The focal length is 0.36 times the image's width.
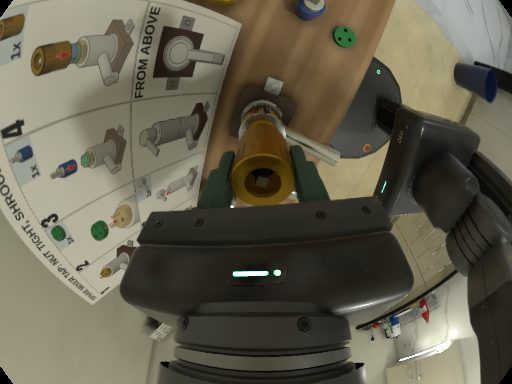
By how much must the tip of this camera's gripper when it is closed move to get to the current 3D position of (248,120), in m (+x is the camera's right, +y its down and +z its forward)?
(-0.014, -0.048, 0.033)

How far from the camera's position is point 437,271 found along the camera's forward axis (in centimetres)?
82.7

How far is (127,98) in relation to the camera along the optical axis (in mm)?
133

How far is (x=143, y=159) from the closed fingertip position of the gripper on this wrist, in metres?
0.147

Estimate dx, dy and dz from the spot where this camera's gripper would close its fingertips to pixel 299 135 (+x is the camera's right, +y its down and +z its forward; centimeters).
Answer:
(5.0, -4.2, 6.6)

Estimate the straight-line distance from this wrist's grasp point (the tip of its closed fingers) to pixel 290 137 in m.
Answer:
0.086

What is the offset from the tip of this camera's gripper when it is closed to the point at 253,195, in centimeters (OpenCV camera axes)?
(-0.8, 3.2, -2.4)

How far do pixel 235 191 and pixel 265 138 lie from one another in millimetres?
45

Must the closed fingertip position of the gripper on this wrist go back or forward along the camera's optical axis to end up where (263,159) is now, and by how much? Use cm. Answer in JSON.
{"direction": "back", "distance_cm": 4.4}

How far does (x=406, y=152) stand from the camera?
0.913 ft

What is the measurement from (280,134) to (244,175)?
59 mm

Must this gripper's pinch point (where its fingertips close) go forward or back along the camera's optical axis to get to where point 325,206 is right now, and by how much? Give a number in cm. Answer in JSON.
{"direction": "back", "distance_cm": 8.7}

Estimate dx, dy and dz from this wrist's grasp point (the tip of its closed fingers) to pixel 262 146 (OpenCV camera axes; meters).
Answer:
(-0.002, -0.001, -0.037)

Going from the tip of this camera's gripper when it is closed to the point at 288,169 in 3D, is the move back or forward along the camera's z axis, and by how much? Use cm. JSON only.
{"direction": "back", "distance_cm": 4.0}

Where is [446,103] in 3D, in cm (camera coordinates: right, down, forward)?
(146.6, -68.1, 77.1)

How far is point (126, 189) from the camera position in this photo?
7.65 inches

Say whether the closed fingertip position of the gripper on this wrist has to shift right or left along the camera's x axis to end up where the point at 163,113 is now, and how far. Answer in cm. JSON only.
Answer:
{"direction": "left", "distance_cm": 11.3}

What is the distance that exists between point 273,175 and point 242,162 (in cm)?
5.6

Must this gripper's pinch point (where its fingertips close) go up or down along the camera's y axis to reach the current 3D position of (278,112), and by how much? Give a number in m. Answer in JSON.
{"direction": "up", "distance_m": 0.076}

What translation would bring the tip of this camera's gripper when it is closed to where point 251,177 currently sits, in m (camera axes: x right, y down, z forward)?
(-0.010, 0.017, 0.005)
